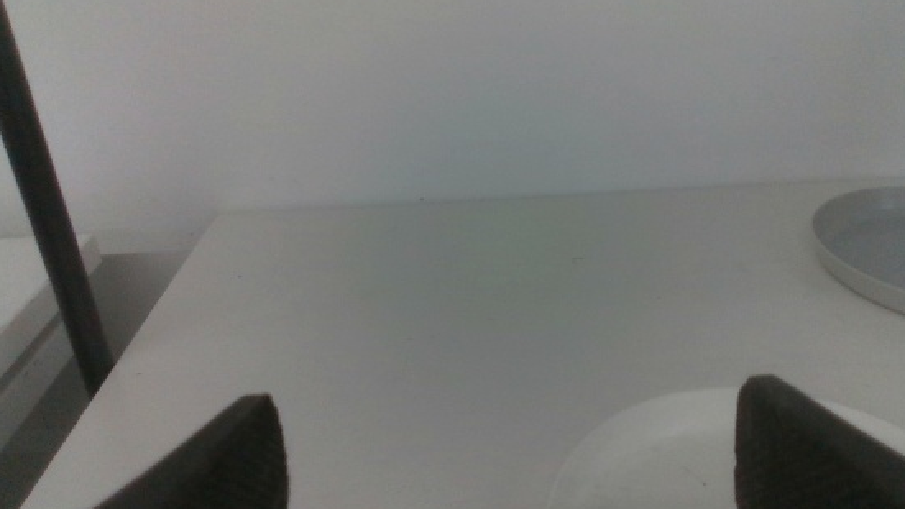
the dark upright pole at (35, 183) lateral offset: Left by 0.243 m
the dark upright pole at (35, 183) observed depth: 0.391 m
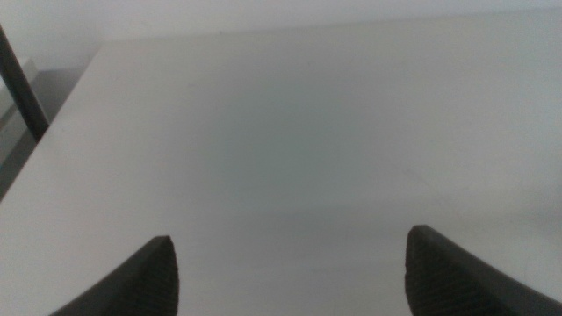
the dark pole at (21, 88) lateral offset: Left by 0.260 m
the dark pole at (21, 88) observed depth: 0.395 m
